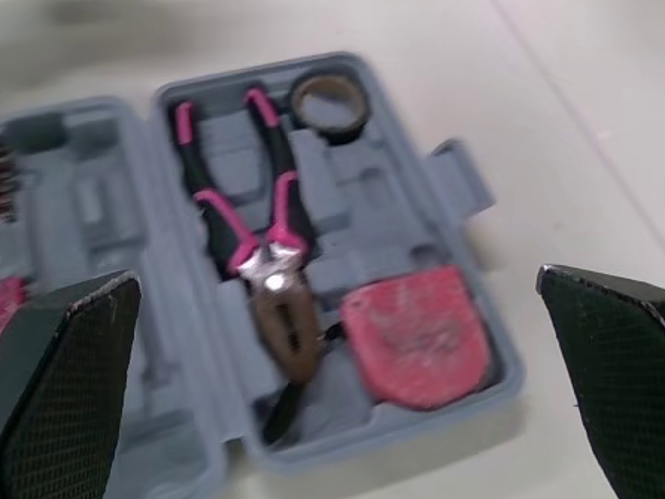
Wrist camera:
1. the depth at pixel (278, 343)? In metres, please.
About 0.243 metres.
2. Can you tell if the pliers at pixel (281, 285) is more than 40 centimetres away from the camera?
no
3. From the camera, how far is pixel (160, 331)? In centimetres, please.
Depth: 23.9 centimetres.
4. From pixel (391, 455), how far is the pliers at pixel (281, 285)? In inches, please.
It's about 3.3 inches.
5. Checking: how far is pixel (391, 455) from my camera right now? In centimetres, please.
Its depth is about 24.0 centimetres.
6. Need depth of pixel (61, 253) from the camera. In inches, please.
Depth: 10.0 inches.
